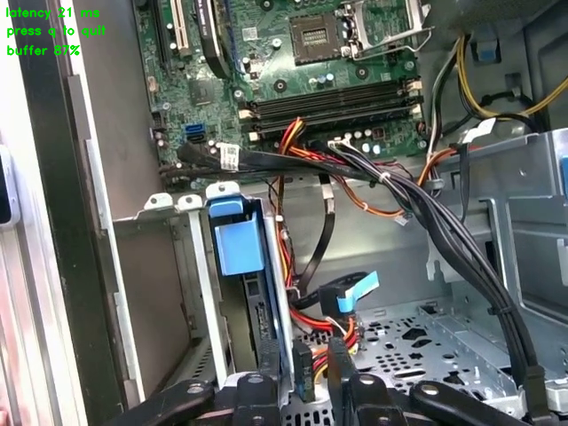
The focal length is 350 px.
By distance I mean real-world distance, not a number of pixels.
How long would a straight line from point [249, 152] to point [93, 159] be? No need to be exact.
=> 0.10 metres
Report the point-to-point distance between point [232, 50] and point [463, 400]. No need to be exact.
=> 0.30 metres
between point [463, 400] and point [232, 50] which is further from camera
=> Point [232, 50]
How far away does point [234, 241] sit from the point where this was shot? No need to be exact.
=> 0.18 metres
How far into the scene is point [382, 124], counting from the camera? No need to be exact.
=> 0.32 metres
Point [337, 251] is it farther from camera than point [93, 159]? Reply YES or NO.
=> YES
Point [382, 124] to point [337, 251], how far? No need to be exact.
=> 0.12 metres
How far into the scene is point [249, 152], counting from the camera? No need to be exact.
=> 0.25 metres
